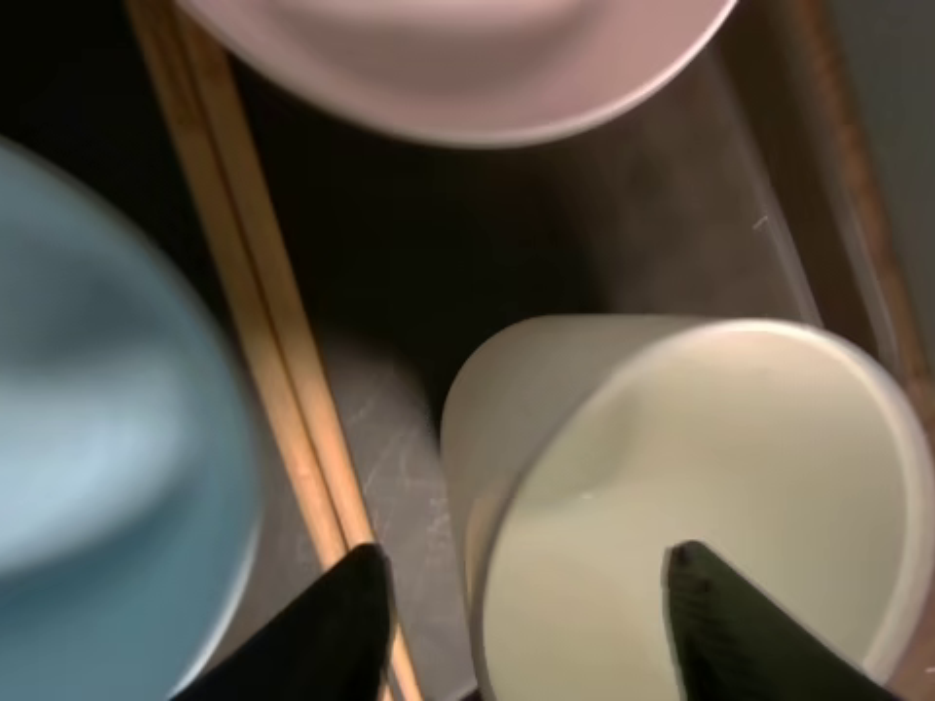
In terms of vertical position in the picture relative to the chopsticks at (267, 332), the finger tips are further down.
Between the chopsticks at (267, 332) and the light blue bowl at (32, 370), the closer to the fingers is the chopsticks.
